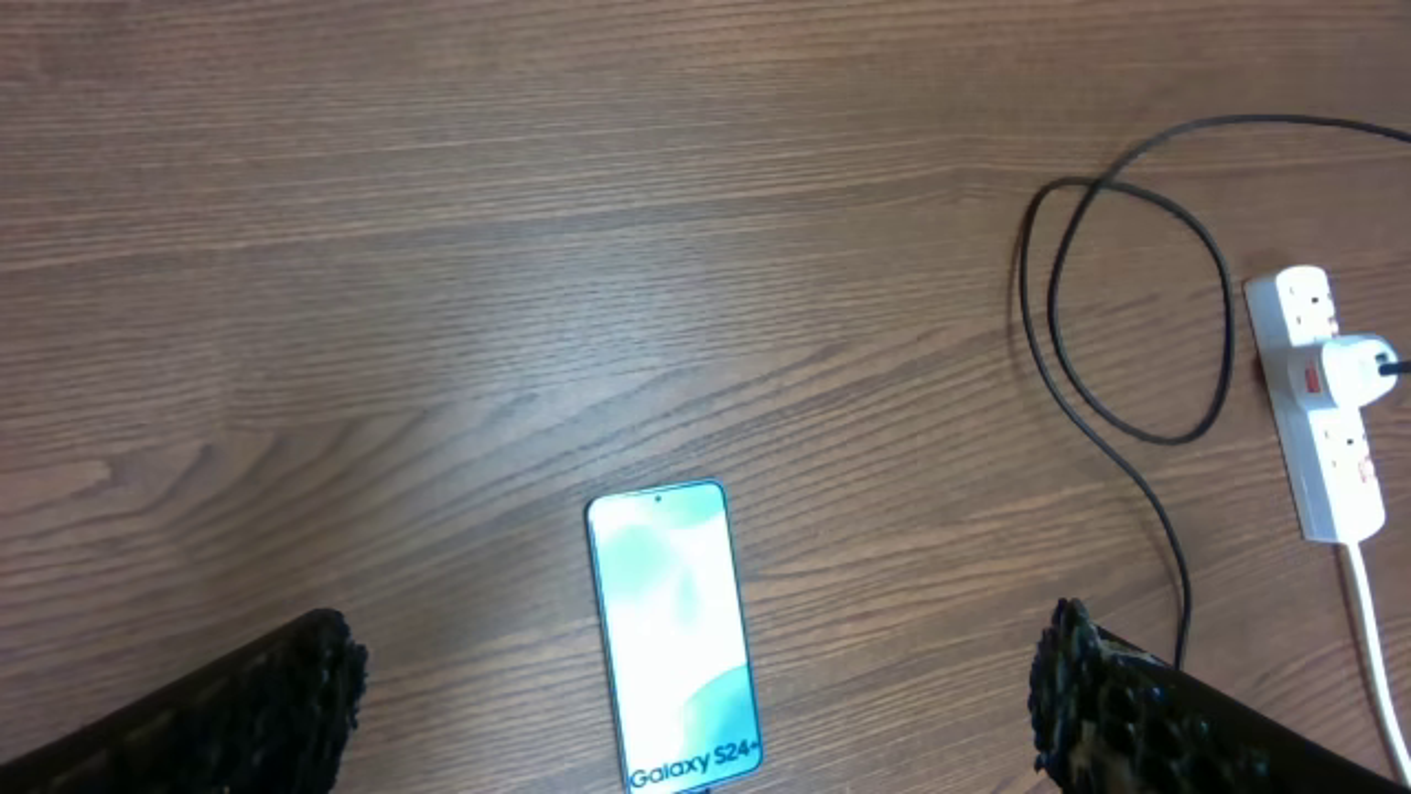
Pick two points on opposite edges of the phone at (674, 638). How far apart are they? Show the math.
Physical span ~ 7.4 cm
Edges: (606, 649), (743, 628)
Apparent span = sqrt((743 - 606)**2 + (649 - 628)**2) = 139 px
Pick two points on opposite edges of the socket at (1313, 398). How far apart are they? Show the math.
Physical span ~ 20.6 cm
Edges: (1282, 272), (1349, 542)
Apparent span = sqrt((1349 - 1282)**2 + (542 - 272)**2) = 278 px
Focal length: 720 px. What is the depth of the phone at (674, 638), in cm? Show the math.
Distance from the camera = focal length * physical span / apparent span = 720 * 7.4 / 139 = 38.3 cm
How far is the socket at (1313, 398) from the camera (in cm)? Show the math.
Distance from the camera = focal length * physical span / apparent span = 720 * 20.6 / 278 = 53.4 cm
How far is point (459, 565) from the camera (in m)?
0.355
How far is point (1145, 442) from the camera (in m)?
0.501
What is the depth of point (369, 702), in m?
0.337
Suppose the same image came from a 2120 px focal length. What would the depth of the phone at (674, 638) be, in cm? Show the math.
Distance from the camera = focal length * physical span / apparent span = 2120 * 7.4 / 139 = 112.9 cm
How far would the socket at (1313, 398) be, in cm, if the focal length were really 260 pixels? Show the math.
Distance from the camera = focal length * physical span / apparent span = 260 * 20.6 / 278 = 19.3 cm
